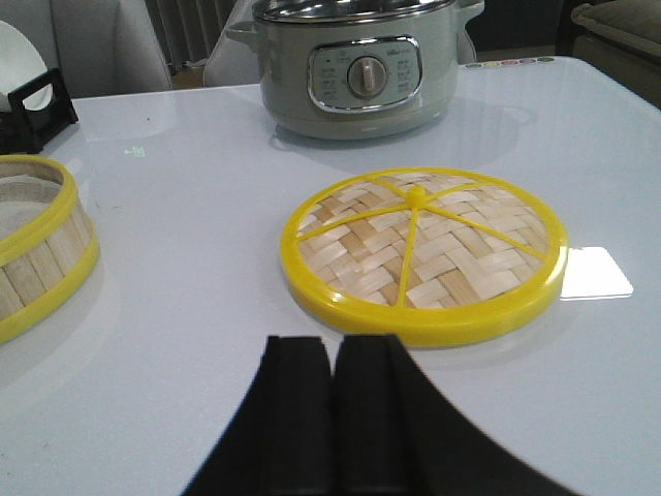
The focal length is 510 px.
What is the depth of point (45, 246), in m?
0.38
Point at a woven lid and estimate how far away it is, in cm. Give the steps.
Location: (425, 253)
Edge pixels: (281, 243), (565, 269)
Span in pixels = sqrt((565 - 281)**2 + (269 - 243)**2) = 285 px
Real span ~ 20.7 cm
Depth = focal length * real span / span in pixels = 510 * 20.7 / 285 = 37.0 cm
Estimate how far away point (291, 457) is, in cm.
7.6
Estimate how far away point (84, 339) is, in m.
0.36
